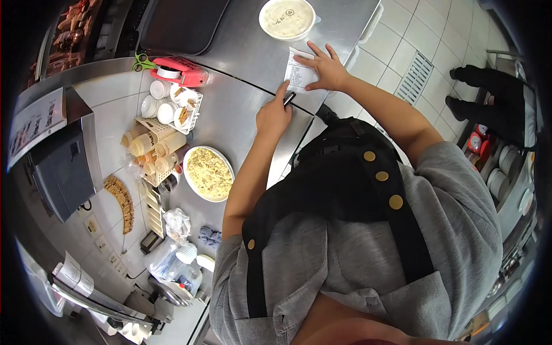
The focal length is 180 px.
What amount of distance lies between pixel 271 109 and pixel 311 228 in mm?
315

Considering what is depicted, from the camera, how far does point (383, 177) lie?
0.17m

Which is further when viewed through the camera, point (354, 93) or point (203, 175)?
point (203, 175)

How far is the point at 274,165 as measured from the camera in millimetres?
531

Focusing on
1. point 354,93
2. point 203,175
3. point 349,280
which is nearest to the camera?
point 349,280

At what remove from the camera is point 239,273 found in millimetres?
213

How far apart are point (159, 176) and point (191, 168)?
6.27 inches

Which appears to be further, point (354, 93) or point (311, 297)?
point (354, 93)

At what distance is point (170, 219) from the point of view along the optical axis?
31.67 inches

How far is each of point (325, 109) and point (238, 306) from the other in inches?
48.96

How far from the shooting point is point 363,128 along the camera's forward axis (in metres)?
0.42

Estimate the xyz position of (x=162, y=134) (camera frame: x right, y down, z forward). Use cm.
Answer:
(-40.3, -13.1, 50.4)

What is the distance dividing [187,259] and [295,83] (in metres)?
1.10

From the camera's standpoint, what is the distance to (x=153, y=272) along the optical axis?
76.6 cm

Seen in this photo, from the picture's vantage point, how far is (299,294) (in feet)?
0.45

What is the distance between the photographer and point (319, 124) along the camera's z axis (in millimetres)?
1196

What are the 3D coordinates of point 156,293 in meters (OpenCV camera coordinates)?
(-1.300, 1.274, 1.181)

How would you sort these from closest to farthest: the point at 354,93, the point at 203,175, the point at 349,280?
the point at 349,280
the point at 354,93
the point at 203,175

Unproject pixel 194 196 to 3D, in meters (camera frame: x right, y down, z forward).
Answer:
(-0.559, 0.159, 1.069)

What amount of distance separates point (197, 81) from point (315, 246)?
55.3 cm

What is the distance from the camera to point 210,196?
0.69m

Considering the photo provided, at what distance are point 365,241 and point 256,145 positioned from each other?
32.9 centimetres

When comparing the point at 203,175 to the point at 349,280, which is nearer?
the point at 349,280
